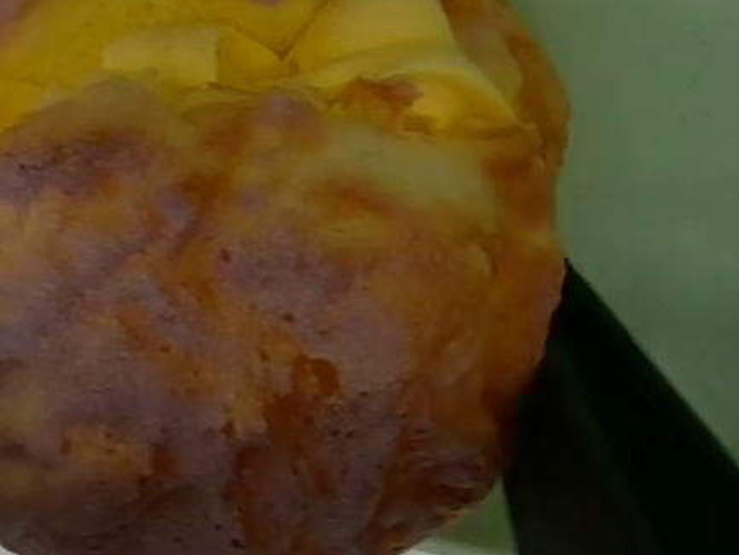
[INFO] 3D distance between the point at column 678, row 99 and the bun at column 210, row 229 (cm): 6.6
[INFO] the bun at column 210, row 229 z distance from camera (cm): 9.1
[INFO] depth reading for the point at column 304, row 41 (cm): 10.4
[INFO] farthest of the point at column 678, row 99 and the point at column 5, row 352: point at column 678, row 99
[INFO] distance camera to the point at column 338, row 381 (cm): 9.3
